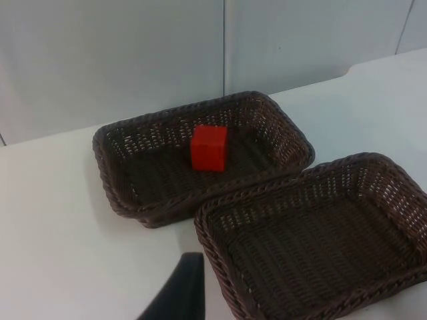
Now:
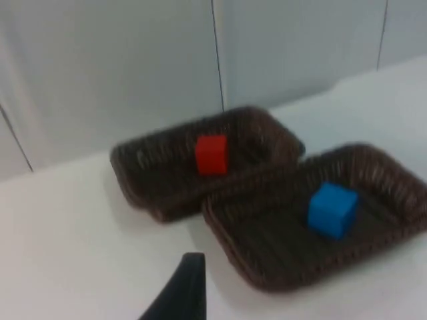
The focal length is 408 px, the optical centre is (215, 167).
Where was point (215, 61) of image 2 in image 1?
[221, 35]
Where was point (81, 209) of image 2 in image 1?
[57, 198]
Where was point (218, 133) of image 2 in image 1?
[217, 120]
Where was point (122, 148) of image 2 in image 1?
[107, 133]
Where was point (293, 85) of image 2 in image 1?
[304, 66]
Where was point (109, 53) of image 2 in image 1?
[97, 19]
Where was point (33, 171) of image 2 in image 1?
[5, 145]
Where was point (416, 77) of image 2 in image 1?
out of view
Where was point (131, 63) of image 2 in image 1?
[124, 32]
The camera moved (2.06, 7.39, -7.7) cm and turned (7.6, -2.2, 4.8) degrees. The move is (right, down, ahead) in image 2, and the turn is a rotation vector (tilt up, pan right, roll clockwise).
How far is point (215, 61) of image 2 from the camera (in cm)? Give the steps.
In image 1: (221, 35)
Lens distortion: small
Without the rotation = (221, 35) rotated by (-7.6, 2.2, -4.8) degrees = (228, 92)
Shift in y = 92 − 61 = 31 px
Pixels from centre = 92 − 167 = -75 px
Depth = (focal length × move down − pixels from centre × move ahead) / shift = (408 × 7.39 − (-75) × (-7.7)) / 31 = (3015.12 − 577.5) / 31 = 2437.62 / 31 = 78.6 cm
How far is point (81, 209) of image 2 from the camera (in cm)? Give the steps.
In image 1: (57, 198)
Lens distortion: small
Without the rotation = (57, 198) rotated by (-7.6, 2.2, -4.8) degrees = (77, 265)
Shift in y = 265 − 209 = 56 px
Pixels from centre = 265 − 167 = 98 px
Depth = (focal length × move down − pixels from centre × move ahead) / shift = (408 × 7.39 − 98 × (-7.7)) / 56 = (3015.12 − (-754.6)) / 56 = 3769.72 / 56 = 67.3 cm
